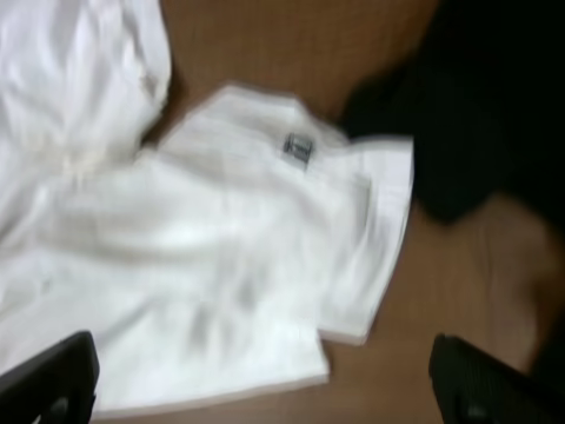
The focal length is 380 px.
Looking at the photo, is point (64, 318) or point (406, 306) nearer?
point (406, 306)

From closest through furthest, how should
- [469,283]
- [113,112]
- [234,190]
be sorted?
1. [469,283]
2. [234,190]
3. [113,112]

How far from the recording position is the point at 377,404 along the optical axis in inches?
9.09

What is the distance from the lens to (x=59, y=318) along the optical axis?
0.286m

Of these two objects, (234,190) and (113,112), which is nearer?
(234,190)

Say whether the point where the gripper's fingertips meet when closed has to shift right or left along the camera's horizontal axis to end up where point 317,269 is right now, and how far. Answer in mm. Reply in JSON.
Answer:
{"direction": "right", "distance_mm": 24}

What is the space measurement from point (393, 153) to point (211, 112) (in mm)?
120

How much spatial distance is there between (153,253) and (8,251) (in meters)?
0.132

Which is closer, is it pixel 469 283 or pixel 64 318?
pixel 469 283

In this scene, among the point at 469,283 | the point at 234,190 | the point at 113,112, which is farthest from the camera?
the point at 113,112

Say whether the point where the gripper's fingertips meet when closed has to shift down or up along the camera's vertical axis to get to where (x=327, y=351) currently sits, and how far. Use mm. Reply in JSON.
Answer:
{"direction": "down", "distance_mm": 52}

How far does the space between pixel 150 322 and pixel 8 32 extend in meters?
0.251

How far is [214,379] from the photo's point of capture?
256 mm

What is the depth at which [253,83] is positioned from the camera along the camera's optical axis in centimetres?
24.4

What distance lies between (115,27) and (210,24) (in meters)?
0.073

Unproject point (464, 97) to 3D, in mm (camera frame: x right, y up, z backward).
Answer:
(95, 60, -202)

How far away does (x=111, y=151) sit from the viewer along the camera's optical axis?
27.0 cm

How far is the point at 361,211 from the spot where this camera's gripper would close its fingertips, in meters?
0.148

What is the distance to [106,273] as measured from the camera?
274 mm

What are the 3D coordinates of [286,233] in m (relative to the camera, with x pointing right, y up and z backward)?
(0.002, -0.014, -0.241)

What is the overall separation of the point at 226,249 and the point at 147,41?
0.505ft

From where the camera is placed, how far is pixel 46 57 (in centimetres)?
28.2

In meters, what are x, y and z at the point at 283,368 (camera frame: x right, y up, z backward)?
(0.000, -0.100, -0.244)

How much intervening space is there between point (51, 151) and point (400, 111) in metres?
0.251

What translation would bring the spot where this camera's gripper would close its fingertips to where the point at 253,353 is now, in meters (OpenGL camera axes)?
(-0.016, -0.058, -0.154)

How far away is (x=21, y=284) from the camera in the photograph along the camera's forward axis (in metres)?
0.294

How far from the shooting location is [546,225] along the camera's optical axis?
207mm
